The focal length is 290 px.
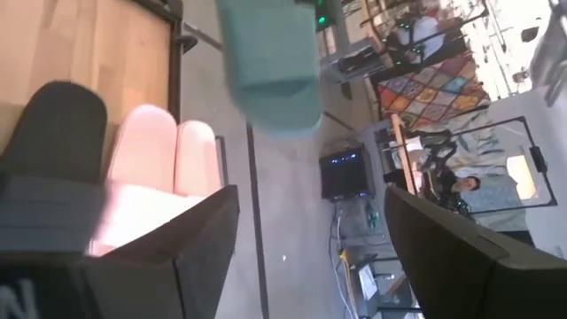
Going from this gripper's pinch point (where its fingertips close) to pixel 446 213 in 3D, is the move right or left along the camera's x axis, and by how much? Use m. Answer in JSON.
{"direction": "right", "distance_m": 0.038}

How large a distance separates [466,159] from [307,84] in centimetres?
367.7

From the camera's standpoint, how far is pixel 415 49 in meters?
3.917

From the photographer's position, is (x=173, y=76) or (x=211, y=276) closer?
(x=211, y=276)

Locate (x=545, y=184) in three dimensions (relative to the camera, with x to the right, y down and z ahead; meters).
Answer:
(2.672, 0.267, 2.897)

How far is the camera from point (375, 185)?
305.0cm

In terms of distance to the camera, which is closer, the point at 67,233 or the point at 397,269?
the point at 67,233

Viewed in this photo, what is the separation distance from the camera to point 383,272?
11.493 feet

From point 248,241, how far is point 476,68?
12.468 ft

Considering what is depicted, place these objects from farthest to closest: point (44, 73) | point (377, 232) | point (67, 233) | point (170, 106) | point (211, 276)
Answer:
point (377, 232)
point (170, 106)
point (44, 73)
point (67, 233)
point (211, 276)

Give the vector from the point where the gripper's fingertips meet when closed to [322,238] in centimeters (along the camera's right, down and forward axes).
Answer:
(40.1, 78.4, 277.6)

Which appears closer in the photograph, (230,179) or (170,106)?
(170,106)

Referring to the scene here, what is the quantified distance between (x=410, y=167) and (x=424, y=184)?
0.253 m

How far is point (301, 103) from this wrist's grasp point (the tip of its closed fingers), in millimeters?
221

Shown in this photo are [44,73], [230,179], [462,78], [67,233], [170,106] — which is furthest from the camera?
[462,78]

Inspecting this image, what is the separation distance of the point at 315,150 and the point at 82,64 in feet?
9.399

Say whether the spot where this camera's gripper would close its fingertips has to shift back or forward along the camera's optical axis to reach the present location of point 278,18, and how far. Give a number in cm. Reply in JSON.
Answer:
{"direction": "forward", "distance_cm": 18.6}

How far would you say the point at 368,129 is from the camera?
3336 mm

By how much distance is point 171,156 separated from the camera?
0.428 m

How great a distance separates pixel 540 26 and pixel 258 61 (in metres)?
4.686

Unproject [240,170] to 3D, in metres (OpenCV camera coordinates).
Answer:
(-0.304, 0.089, 2.140)

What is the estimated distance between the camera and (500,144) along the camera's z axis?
124.95 inches

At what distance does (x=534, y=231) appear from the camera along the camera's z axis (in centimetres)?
293.5

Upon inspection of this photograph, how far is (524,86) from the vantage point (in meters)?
3.476

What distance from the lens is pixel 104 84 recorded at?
21.59 inches

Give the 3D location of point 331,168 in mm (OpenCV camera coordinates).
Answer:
(553, 114, 3199)

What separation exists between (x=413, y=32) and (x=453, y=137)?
4.973 feet
